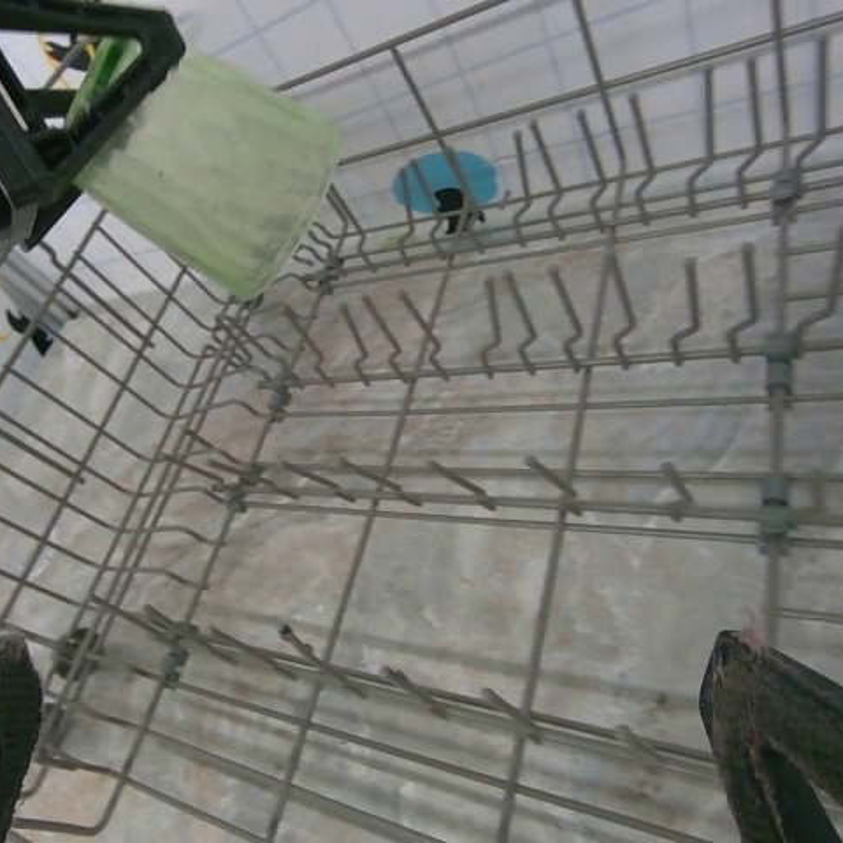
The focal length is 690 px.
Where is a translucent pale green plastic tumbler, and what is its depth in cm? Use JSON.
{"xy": [220, 167], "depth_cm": 25.3}
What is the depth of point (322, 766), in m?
0.358
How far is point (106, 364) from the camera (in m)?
0.733
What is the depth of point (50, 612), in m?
0.548
